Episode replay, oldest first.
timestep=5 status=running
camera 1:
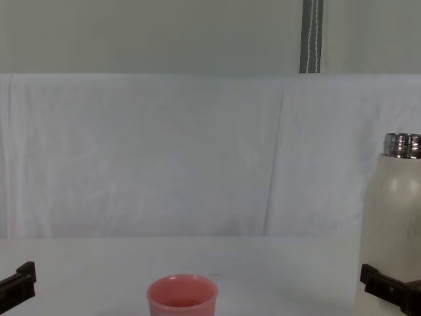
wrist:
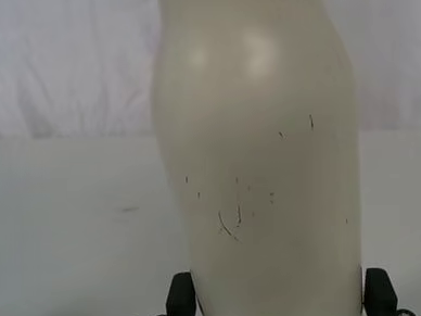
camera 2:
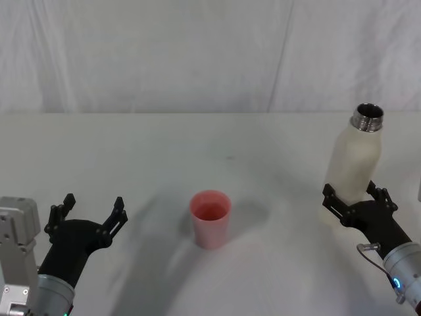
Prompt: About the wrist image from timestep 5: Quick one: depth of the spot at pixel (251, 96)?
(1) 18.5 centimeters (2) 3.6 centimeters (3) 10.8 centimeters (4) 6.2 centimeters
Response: 3

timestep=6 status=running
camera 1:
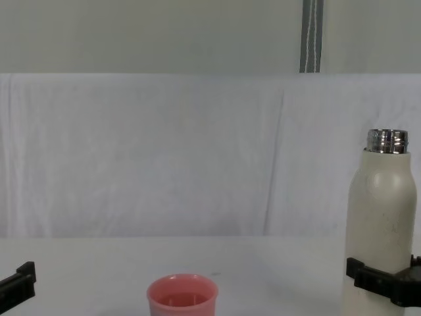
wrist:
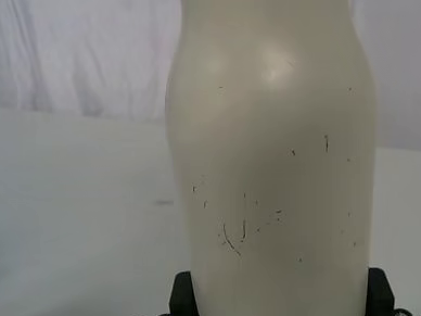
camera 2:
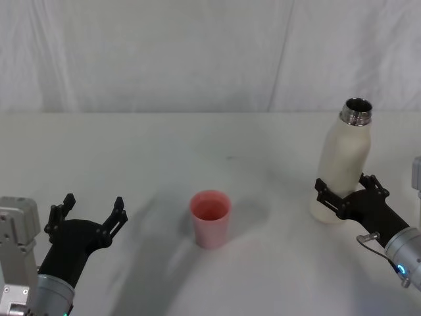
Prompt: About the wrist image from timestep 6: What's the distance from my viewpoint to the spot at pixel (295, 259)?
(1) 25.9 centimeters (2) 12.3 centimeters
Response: 2

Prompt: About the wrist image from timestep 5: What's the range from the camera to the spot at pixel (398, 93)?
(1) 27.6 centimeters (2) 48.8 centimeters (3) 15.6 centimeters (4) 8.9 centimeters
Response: 2

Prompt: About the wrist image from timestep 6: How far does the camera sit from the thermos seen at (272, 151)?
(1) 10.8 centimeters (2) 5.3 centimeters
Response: 1

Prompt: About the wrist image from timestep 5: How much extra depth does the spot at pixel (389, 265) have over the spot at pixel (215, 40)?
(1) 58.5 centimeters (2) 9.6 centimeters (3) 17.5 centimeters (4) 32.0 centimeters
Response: 3

